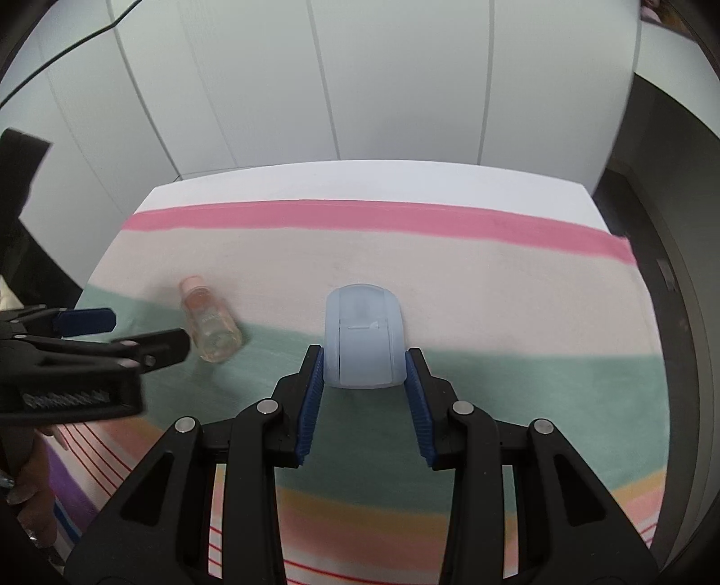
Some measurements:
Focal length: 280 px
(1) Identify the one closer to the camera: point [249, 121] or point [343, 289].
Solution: Point [343, 289]
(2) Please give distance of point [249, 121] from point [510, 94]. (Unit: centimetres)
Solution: About 86.4cm
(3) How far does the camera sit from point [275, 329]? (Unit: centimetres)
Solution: About 14.8cm
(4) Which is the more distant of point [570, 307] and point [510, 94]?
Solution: Point [510, 94]
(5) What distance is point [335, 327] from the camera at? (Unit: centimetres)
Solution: About 11.9cm
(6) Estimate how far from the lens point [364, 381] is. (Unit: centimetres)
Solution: About 10.4cm
